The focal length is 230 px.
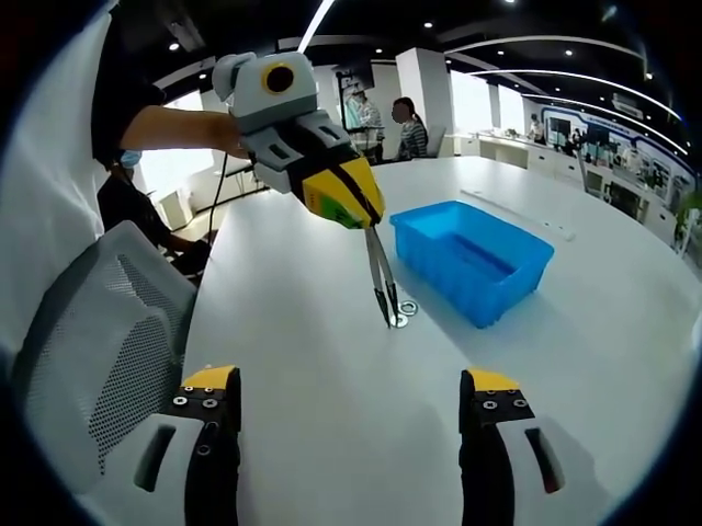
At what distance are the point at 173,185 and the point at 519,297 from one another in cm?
497.5

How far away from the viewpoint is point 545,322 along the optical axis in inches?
6.48

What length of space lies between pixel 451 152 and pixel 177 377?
15.701ft

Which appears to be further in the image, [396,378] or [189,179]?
[189,179]

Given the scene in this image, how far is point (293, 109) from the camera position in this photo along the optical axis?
0.522ft

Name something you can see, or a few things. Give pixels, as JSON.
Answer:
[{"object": "tweezers", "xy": [376, 267]}]

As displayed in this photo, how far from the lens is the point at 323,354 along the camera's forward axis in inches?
7.28

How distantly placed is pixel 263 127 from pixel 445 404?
0.26 meters

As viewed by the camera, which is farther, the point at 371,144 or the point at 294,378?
the point at 371,144

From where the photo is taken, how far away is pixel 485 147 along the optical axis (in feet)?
8.01

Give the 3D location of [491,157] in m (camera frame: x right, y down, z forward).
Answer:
(1.924, -1.531, 2.515)

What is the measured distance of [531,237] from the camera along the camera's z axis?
201mm

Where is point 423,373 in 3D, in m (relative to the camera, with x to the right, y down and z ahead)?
(0.054, 0.080, 0.157)

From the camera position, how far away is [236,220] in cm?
52.9

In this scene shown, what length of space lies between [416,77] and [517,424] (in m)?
4.77

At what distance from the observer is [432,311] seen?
20.9cm

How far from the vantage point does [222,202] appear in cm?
380.4

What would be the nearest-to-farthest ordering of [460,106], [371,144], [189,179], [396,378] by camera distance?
[396,378] < [371,144] < [189,179] < [460,106]
